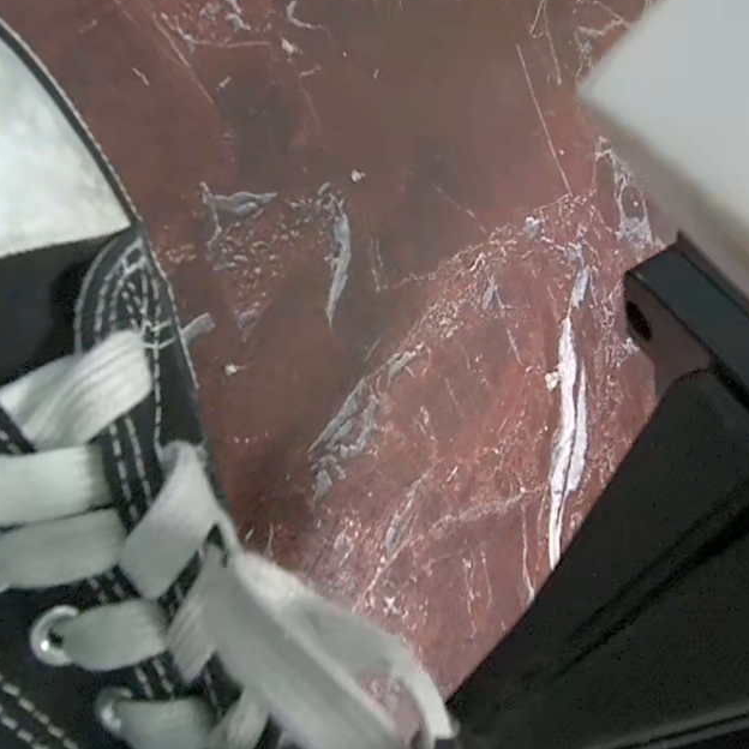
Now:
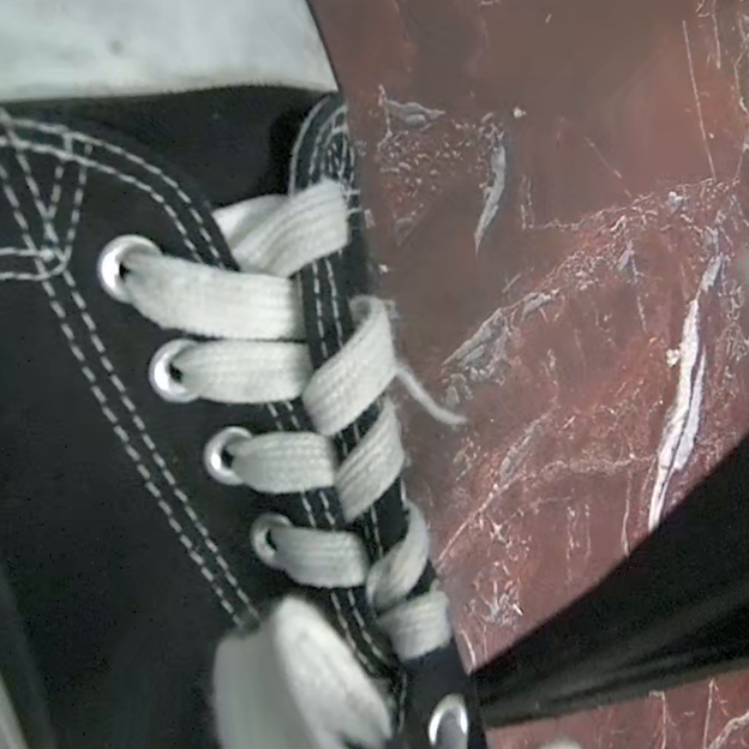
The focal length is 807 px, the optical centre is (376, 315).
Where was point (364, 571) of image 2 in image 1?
[204, 738]
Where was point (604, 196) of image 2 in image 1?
[459, 238]
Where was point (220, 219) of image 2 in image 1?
[3, 399]
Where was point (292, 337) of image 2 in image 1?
[98, 505]
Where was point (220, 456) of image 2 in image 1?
[47, 639]
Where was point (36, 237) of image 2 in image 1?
out of view
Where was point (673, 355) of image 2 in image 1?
[552, 378]
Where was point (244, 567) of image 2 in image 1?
[94, 746]
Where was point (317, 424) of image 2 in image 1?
[140, 589]
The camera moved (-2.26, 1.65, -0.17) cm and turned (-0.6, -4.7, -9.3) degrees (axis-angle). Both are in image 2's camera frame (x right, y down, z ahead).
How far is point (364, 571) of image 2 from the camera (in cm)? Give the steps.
Same point in image 1: (204, 738)
Lens distortion: small, but non-square pixels can throw off triangulation
Estimated depth ~ 12.8 cm
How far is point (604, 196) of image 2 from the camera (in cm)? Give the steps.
Same point in image 1: (459, 238)
Lens distortion: small
Without the rotation = (459, 238) rotated by (0.6, 4.7, 9.3) degrees = (539, 249)
Shift in x = 539 - 604 = -65 px
Pixels from centre = 539 - 376 = 163 px
Depth = (focal length * move right - pixels from centre * move ahead) / shift = (807 * (-2.26) - 163 * (-0.17)) / (-65) = (-1823.82 - (-27.71)) / (-65) = -1796.11 / (-65) = 27.6 cm
